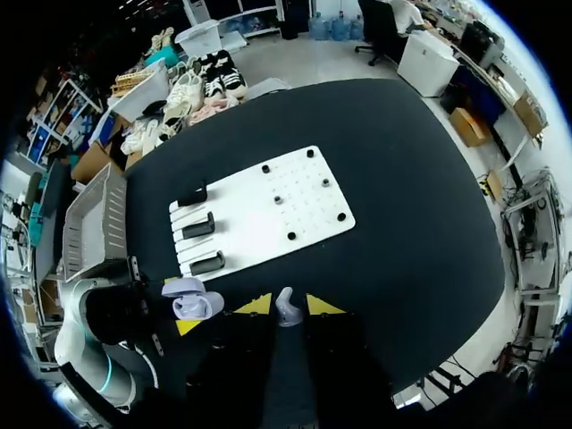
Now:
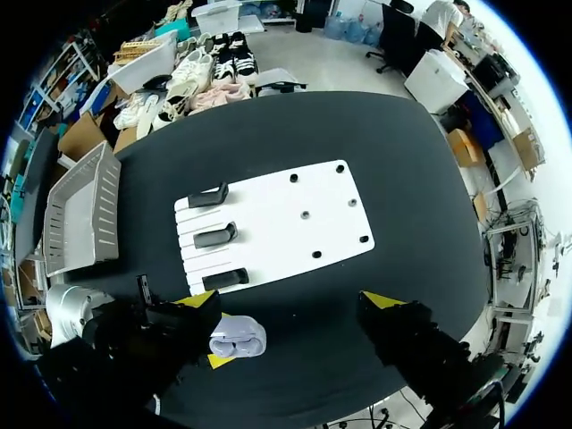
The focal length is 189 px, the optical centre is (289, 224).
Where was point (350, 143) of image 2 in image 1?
[324, 128]
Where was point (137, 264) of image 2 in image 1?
[141, 261]
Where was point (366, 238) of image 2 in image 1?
[343, 215]
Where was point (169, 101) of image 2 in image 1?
[166, 123]
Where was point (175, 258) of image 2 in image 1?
[171, 252]
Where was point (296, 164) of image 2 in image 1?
[270, 156]
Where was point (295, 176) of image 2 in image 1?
[266, 167]
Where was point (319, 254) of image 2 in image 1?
[293, 235]
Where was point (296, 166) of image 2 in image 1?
[269, 158]
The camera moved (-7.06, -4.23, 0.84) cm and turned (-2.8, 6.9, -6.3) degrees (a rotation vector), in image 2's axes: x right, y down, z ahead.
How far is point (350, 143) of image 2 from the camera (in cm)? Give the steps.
Match in image 1: (324, 128)
Lens distortion: too large to triangulate
Depth: about 32.4 cm
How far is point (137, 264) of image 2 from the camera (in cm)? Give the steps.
Match in image 1: (141, 261)
Lens distortion: too large to triangulate
Depth: about 25.3 cm
